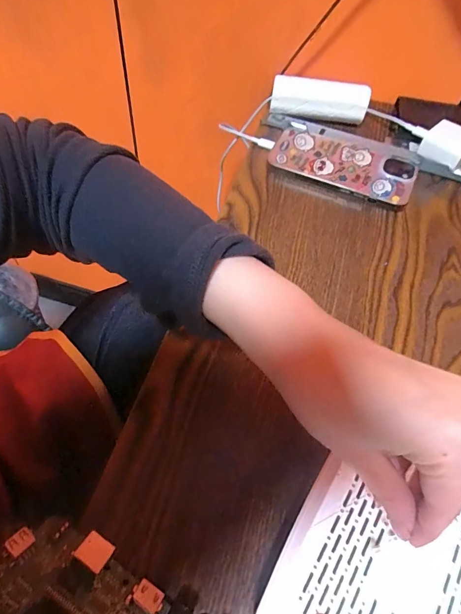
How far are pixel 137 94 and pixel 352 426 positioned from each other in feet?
1.799

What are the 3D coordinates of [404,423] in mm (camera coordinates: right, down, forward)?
(68, 47, 149)

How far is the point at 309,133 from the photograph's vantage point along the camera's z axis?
0.417 metres

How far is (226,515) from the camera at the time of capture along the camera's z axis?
0.723 feet

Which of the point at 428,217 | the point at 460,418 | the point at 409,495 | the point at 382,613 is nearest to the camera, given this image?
the point at 460,418

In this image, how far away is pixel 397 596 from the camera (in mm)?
202

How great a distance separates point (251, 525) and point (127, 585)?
78 mm

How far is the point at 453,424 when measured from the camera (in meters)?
0.145

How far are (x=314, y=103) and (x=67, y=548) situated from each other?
1.477ft

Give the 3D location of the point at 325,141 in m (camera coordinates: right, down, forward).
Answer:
(0.096, -0.168, 0.409)

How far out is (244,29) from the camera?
47.2 cm

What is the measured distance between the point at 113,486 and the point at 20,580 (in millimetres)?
64

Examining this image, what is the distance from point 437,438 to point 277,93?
385 millimetres

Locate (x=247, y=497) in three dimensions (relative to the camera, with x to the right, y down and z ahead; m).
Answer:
(0.010, 0.122, 0.227)

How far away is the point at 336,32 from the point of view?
0.430m

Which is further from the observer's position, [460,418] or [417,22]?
[417,22]

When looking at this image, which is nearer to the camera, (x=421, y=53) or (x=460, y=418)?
(x=460, y=418)

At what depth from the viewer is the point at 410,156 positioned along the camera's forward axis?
1.342 feet

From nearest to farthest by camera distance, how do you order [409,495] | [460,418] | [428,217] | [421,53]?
[460,418] → [409,495] → [428,217] → [421,53]

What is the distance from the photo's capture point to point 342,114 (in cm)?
42.0

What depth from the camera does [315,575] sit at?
203mm

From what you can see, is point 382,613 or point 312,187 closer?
point 382,613

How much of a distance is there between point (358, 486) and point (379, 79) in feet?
1.452
